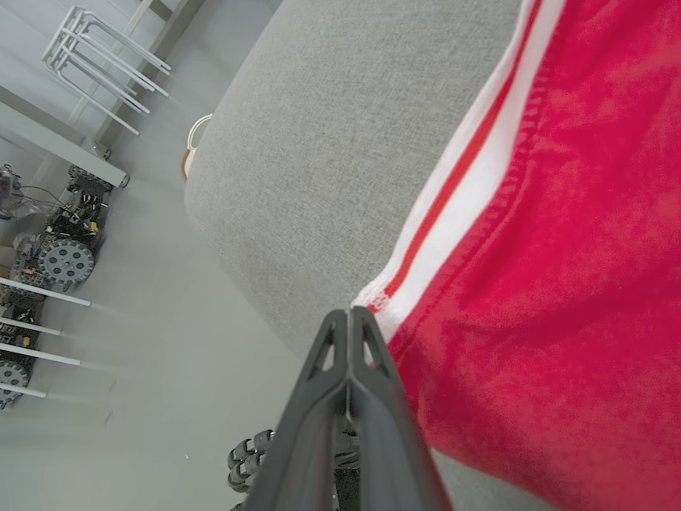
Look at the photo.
Need the farther of point (231, 15) and point (150, 92) from the camera.
=> Point (150, 92)
Is point (107, 199) or is point (122, 280) the farther one from the camera?
=> Point (107, 199)
How far does the camera sit from point (87, 353)? [metres]
=> 1.77 metres
If you stretched a string from point (107, 194) straight to point (150, 92), how long would it be? [metres]
=> 0.71 metres
How far does point (87, 353) sit from point (231, 15)? [metres]
=> 1.89 metres
